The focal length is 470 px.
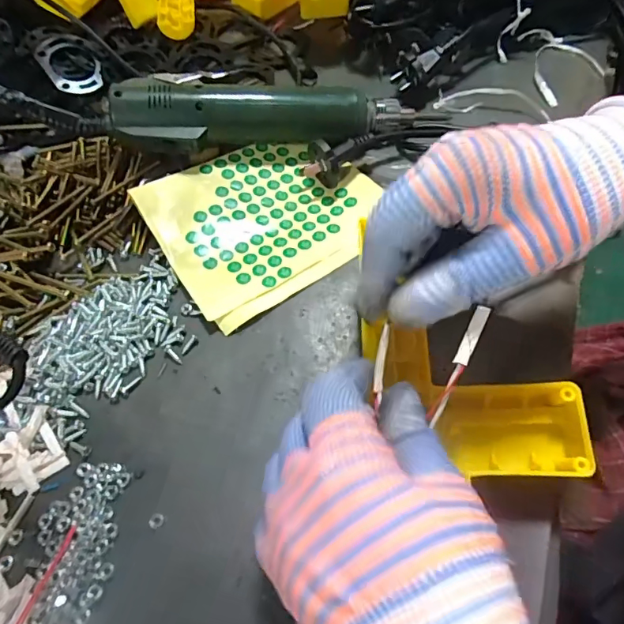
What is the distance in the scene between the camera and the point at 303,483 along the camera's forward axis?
6.21 inches

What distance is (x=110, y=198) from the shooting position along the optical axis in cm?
34.5

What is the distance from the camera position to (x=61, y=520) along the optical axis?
244mm

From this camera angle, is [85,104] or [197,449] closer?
[197,449]

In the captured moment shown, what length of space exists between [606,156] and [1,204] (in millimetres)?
373

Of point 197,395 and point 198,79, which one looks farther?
point 198,79

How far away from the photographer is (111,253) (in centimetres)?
33.2

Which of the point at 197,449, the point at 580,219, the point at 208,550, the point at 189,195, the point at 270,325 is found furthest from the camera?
the point at 189,195

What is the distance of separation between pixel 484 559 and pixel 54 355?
25.4 cm

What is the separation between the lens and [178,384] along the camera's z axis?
0.919 feet

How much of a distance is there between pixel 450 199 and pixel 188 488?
192mm

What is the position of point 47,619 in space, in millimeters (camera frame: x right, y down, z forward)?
(-123, 143, 220)

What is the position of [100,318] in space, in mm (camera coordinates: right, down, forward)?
(-132, 4, 296)

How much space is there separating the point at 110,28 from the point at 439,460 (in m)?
0.486

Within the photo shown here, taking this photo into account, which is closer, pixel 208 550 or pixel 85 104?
pixel 208 550

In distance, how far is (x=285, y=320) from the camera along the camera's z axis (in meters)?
0.295

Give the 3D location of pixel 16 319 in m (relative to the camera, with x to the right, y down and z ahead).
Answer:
(-0.187, 0.005, 0.300)

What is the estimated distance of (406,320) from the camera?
20.4 cm

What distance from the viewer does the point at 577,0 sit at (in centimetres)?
41.3

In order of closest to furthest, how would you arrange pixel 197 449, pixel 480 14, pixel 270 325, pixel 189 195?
pixel 197 449 < pixel 270 325 < pixel 189 195 < pixel 480 14

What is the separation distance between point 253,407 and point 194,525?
67 mm

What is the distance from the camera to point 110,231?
1.116ft

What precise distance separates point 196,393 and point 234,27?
0.382 metres
